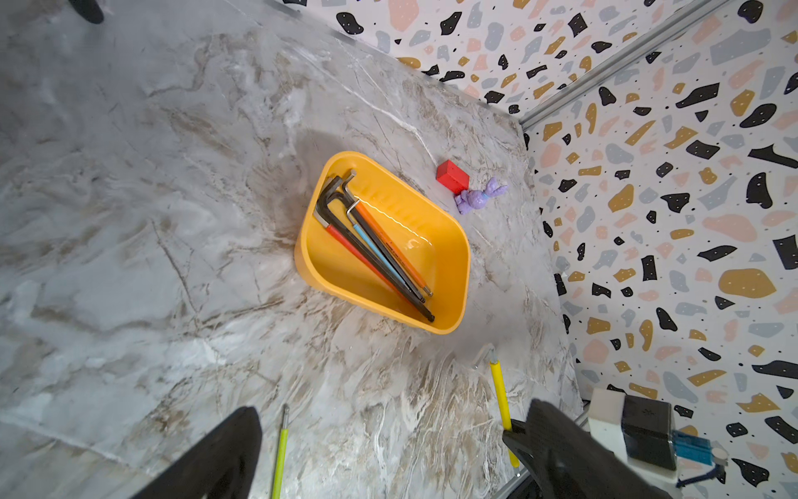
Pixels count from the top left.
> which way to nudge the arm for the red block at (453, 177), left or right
Right
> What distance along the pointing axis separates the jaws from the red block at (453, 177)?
436 mm
